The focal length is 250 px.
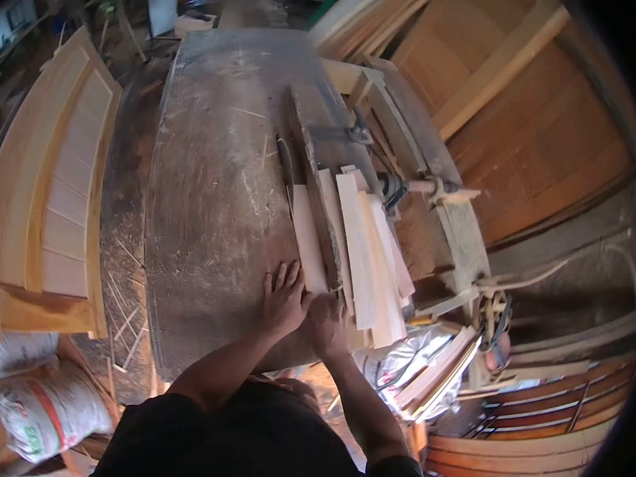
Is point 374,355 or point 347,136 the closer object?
point 347,136

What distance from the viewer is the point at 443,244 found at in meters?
0.88

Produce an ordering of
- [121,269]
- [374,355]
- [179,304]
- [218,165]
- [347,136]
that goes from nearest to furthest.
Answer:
[179,304] → [218,165] → [347,136] → [374,355] → [121,269]

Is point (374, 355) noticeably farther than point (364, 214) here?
Yes

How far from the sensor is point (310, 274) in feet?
1.92

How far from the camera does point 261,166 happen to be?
0.65m

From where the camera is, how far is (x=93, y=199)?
1111mm

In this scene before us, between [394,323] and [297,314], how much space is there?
9.88 inches

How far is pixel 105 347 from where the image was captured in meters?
0.92

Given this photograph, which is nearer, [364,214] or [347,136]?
[364,214]

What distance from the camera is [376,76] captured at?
1.14 m

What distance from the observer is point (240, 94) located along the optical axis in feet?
2.38

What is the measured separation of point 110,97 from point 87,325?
1.98 metres

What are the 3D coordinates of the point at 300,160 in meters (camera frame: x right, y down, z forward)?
(-0.050, -0.233, 0.703)

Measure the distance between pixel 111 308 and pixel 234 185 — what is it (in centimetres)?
122.4

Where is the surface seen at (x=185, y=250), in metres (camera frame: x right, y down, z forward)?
(-0.311, 0.027, 0.514)

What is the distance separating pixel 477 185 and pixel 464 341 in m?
1.46

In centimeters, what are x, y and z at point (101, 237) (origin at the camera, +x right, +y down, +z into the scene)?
(-138.5, -1.4, 111.5)

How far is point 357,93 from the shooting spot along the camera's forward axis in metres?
1.27

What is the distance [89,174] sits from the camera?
107.9cm

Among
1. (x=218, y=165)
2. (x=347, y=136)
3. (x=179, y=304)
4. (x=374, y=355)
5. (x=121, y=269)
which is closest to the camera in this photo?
(x=179, y=304)

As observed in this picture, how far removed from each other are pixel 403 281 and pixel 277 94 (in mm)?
760

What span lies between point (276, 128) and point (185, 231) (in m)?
0.43
